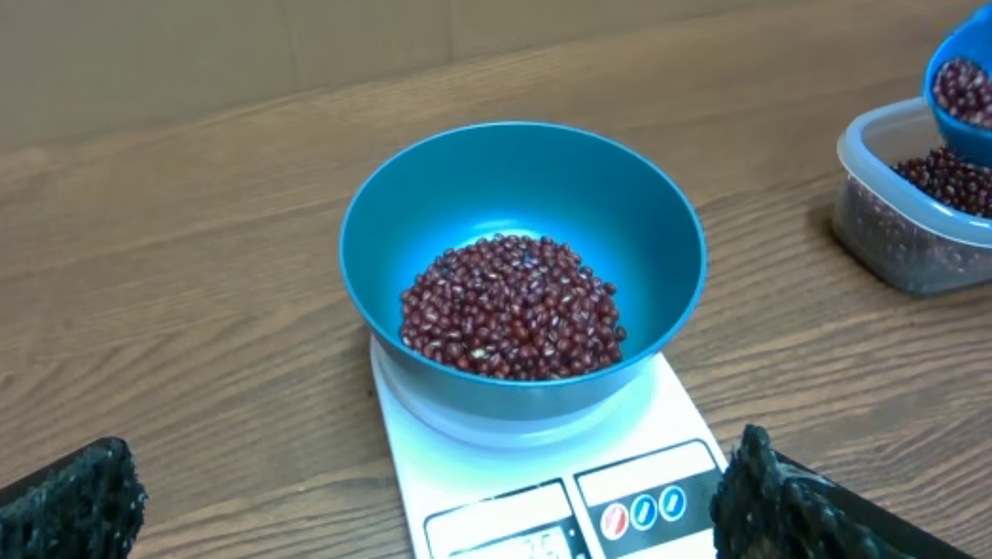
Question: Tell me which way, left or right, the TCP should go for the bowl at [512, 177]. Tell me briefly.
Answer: My answer: right.

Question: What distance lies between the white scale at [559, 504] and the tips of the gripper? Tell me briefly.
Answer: My estimate: 21.0 centimetres.

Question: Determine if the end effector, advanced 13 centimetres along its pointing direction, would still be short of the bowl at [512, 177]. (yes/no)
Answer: yes

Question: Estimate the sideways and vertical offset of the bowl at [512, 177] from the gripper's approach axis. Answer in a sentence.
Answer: Move the gripper 4.1 centimetres right and 4.4 centimetres down.

